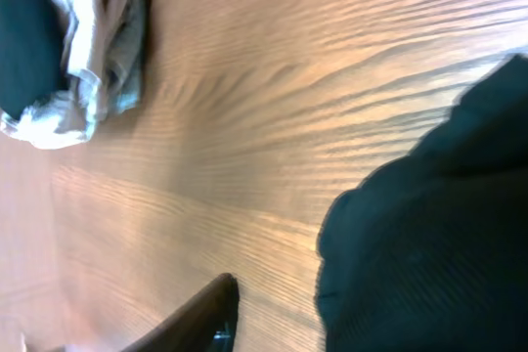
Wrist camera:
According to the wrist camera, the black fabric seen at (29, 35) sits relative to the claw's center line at 6.8 centimeters up.
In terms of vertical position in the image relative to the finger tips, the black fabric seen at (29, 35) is further up.
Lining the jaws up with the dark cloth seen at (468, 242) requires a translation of 3.8 centimeters right and 2.6 centimeters up.
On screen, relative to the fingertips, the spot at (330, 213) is higher.
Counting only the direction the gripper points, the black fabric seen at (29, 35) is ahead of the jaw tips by 21.3 centimeters.
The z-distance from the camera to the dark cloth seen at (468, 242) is 7.4 centimeters.
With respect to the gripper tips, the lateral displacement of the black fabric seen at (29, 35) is 23.2 centimeters left.
